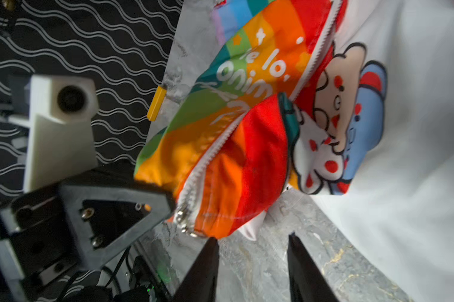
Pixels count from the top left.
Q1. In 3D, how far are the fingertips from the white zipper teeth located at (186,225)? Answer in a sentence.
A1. Measured at the fingertips, my distance to the white zipper teeth located at (186,225) is 6.9 cm.

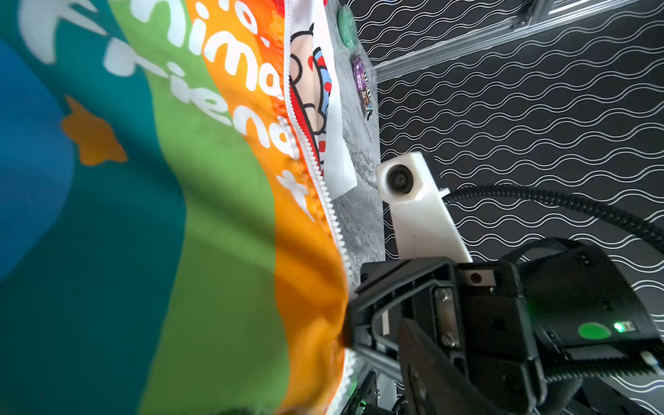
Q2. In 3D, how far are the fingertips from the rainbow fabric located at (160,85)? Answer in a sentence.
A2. Measured at the fingertips, my distance to the rainbow fabric located at (160,85) is 11.4 cm.

